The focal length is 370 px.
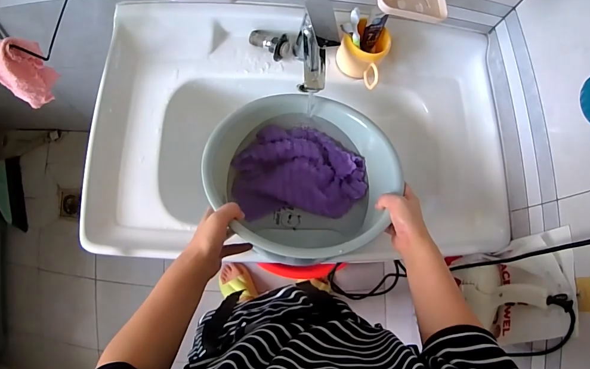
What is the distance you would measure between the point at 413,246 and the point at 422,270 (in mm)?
36

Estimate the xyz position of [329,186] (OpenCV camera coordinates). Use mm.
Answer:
(62, 3, 650)

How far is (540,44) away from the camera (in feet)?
1.709

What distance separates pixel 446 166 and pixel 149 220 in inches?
22.67

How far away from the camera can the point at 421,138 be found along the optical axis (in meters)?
0.708

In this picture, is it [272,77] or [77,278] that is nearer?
[272,77]

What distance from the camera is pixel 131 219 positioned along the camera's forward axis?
1.988ft

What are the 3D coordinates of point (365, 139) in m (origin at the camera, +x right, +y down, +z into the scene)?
(0.122, -0.078, 0.628)

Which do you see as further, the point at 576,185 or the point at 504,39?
the point at 504,39

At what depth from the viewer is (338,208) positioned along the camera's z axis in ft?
2.126

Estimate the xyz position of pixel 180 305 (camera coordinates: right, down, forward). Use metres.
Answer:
(-0.136, 0.146, 0.404)

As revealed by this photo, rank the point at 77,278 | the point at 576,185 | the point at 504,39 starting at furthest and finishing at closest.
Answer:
the point at 77,278 > the point at 504,39 > the point at 576,185

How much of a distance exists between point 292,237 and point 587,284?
50.4 cm

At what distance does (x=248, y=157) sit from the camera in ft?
2.098

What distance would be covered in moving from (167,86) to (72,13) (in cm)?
39.7

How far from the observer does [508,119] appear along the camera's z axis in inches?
25.43

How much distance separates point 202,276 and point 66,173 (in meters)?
1.266

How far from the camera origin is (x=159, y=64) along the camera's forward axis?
653mm

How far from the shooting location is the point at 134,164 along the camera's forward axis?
627 millimetres

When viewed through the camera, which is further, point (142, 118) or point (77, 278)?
point (77, 278)

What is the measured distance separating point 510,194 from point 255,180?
0.501m

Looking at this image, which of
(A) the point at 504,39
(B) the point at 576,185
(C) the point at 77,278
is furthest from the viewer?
(C) the point at 77,278

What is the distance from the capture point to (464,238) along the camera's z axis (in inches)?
25.15
